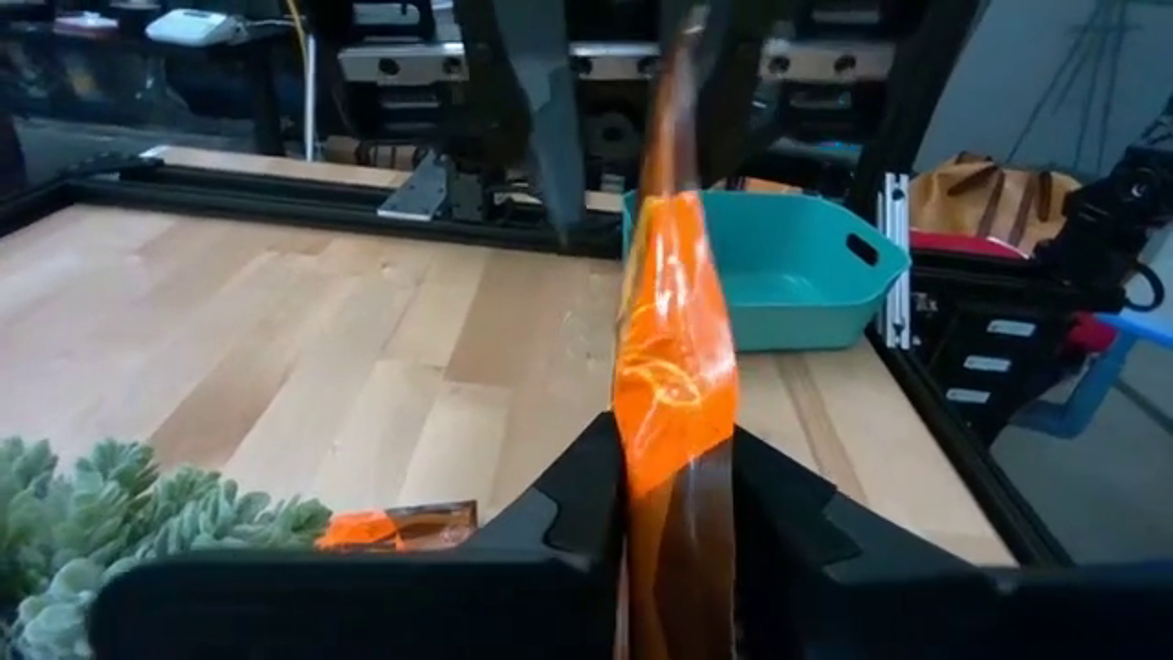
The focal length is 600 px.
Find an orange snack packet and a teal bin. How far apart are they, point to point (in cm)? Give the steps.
Orange snack packet: pixel (673, 387), depth: about 8.1 cm
Teal bin: pixel (809, 264), depth: about 53.9 cm
Gap in the image plane: about 20.0 cm
Depth gap = 53.9 - 8.1 = 45.8 cm
Straight-line distance = sqrt(gap in the image plane^2 + depth gap^2) = sqrt(20.0^2 + 45.8^2) = 50.0 cm
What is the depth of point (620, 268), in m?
0.548
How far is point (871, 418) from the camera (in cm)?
40.3
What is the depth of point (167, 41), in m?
1.471
